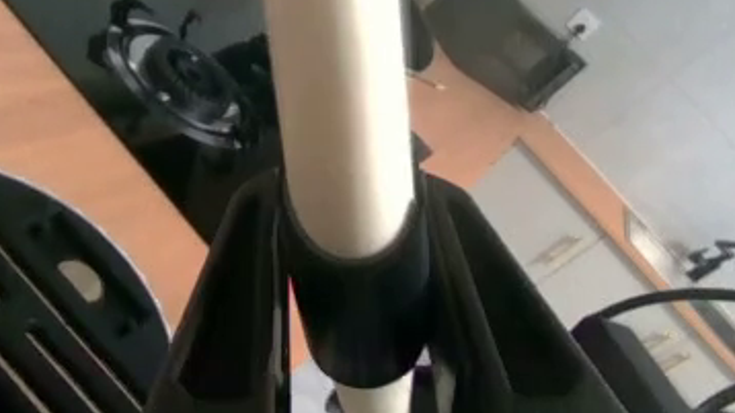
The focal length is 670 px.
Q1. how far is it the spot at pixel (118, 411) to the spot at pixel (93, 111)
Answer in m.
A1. 0.479 metres

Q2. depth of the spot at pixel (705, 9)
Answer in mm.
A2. 1657 millimetres

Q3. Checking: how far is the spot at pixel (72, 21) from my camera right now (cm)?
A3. 67.4 centimetres

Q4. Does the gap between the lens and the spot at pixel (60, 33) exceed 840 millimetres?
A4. No

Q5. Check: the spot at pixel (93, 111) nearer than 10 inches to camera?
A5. No

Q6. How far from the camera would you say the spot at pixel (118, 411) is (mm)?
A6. 198 millimetres

